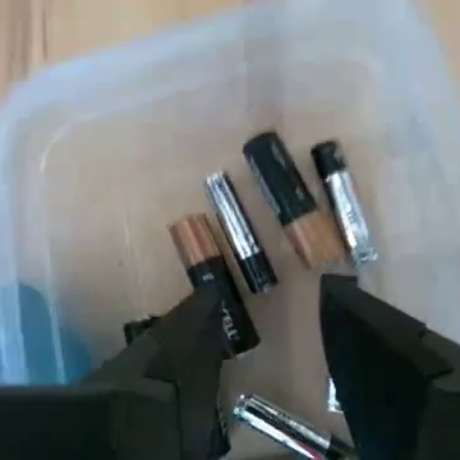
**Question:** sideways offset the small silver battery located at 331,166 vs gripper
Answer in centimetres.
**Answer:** Right: 2.5 centimetres

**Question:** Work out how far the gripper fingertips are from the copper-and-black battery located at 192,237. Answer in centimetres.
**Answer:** 4.5 centimetres

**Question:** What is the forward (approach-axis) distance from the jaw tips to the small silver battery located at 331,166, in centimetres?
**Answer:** 4.9 centimetres

